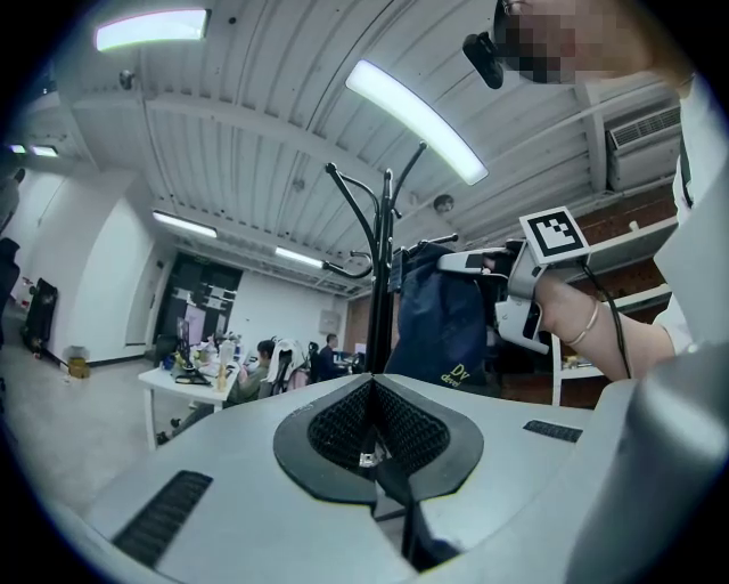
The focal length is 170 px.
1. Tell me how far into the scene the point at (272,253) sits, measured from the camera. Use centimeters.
346 centimeters.
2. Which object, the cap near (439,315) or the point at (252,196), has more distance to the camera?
The point at (252,196).
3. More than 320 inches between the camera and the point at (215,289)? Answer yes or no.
No.
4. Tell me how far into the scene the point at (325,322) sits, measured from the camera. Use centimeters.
454 centimeters.
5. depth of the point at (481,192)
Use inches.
65 inches.
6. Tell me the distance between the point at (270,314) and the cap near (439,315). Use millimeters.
4372 millimeters.
